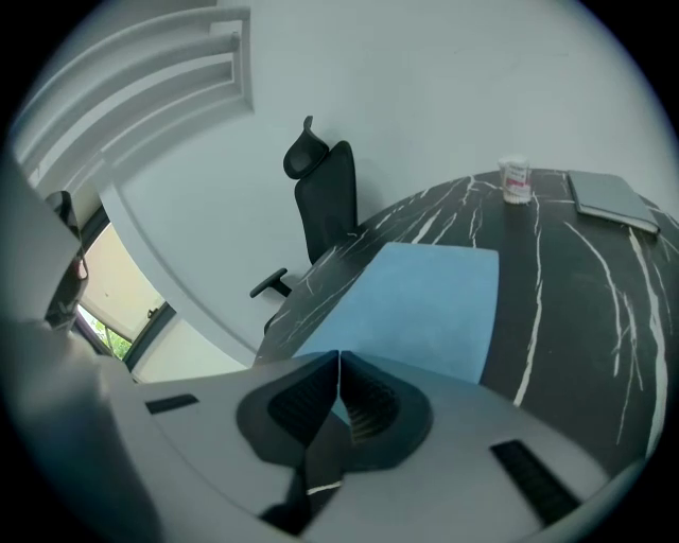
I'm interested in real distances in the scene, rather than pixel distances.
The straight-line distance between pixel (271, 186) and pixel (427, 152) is 84.2 cm.
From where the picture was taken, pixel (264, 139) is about 77.7 cm away.
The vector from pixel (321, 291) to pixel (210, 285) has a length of 83.5 cm.
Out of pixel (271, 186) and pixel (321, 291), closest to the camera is pixel (321, 291).
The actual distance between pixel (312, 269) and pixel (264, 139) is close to 99.7 cm.
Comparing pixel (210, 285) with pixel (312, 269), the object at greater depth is pixel (210, 285).
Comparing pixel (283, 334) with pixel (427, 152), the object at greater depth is pixel (427, 152).
